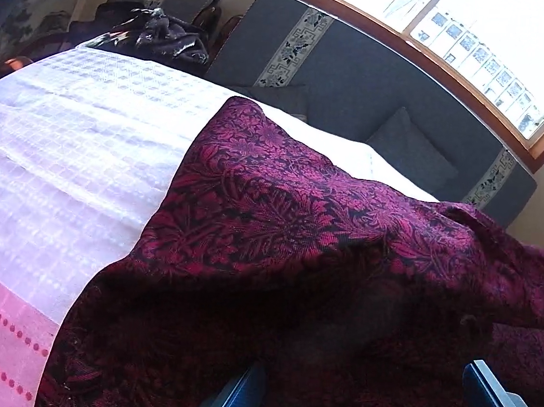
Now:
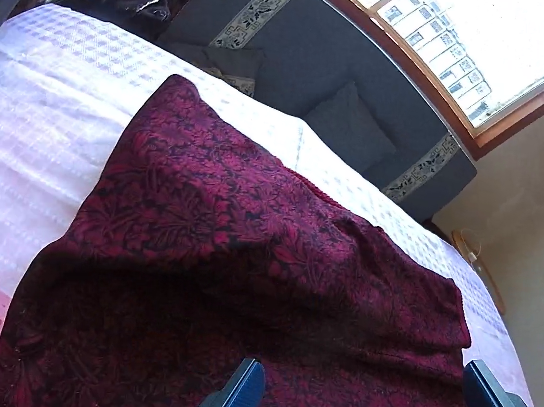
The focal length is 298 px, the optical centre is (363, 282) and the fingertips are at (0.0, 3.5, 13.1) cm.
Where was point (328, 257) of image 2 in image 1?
[451, 247]
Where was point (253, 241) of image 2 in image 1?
[366, 238]
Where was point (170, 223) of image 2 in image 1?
[260, 231]
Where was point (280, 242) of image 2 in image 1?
[396, 236]
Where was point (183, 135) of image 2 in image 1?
[256, 150]
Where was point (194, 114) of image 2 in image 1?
[263, 131]
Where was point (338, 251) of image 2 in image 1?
[458, 239]
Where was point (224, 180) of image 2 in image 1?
[313, 185]
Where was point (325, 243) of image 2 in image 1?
[443, 234]
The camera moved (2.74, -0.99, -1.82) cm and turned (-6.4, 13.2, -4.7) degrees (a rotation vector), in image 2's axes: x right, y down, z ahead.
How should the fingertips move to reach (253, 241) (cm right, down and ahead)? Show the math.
In image 1: (366, 238)
Lens distortion: too large to triangulate
Depth ~ 14.9 cm
Right of the camera ~ -5.8 cm
Down from the camera ~ -2.1 cm
Offset = (right, down, depth) - fingertips = (-5.8, -2.1, 14.9) - (0.0, 3.5, 13.1) = (-5.8, -5.6, 1.8) cm
Would closing now pinch that exact spot? no
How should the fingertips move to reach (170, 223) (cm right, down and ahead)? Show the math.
In image 1: (260, 231)
Lens distortion: too large to triangulate
Depth ~ 11.8 cm
Right of the camera ~ -9.2 cm
Down from the camera ~ -2.8 cm
Offset = (right, down, depth) - fingertips = (-9.2, -2.8, 11.8) - (0.0, 3.5, 13.1) = (-9.2, -6.3, -1.3) cm
Would closing now pinch that exact spot? no
